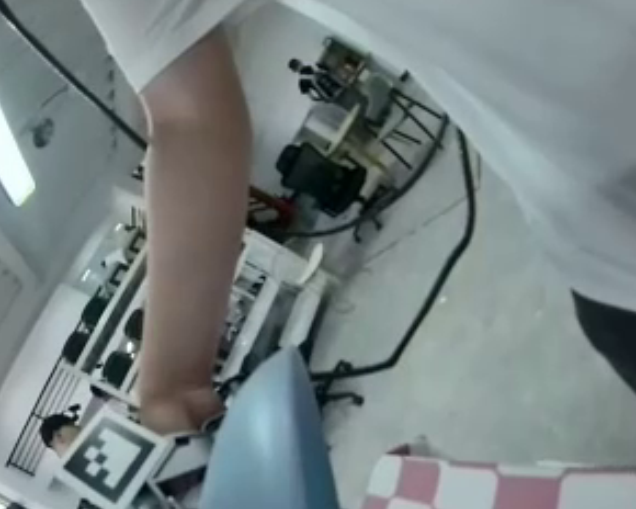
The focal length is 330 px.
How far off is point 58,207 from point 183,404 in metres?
3.52

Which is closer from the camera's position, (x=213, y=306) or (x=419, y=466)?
(x=213, y=306)

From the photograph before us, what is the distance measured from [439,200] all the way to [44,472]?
5.32 meters

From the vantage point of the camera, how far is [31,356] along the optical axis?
3.11 m

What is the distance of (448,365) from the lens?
161.6 centimetres

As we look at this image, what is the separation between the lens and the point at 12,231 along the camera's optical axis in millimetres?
2064

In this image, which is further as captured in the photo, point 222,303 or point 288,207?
point 288,207

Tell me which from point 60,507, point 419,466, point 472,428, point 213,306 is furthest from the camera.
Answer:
point 60,507

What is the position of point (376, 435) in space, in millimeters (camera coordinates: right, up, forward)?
(370, -963, 1696)

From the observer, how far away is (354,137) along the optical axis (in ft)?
11.45

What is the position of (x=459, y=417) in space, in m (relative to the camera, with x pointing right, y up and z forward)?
(0.664, -0.672, 1.376)

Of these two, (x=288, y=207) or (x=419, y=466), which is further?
(x=288, y=207)

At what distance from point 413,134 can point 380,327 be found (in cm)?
199.0

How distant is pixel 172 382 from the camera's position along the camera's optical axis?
236 mm

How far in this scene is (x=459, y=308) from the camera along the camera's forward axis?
178.4 centimetres

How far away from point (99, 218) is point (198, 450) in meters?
3.90

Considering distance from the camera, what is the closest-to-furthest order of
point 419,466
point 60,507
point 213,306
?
point 213,306
point 419,466
point 60,507

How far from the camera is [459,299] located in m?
1.82

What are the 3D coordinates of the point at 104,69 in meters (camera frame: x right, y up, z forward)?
(-1.795, 1.870, 2.634)

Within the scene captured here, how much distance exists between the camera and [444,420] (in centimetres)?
142.9

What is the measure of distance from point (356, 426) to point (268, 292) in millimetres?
1638

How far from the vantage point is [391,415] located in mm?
1711

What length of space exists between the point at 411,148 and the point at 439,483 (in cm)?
318.5
